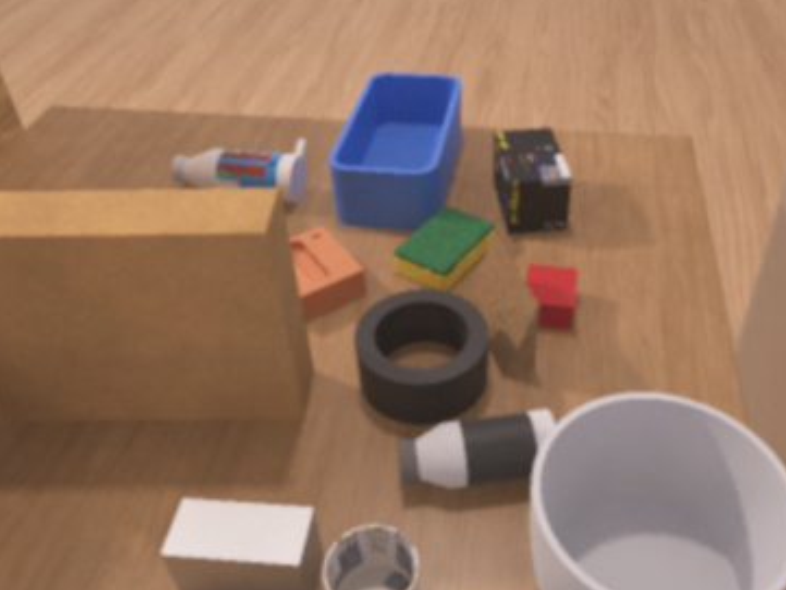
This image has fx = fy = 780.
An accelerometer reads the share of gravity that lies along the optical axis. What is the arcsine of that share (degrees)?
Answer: 41°
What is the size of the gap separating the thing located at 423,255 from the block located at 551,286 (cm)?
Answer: 6 cm
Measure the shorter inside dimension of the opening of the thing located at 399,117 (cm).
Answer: 10 cm
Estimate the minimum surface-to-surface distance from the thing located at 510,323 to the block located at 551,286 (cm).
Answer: 1 cm
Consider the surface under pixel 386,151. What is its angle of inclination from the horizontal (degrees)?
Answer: 0°
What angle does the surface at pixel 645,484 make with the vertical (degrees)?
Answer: 10°
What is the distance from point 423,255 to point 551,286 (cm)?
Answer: 13 cm
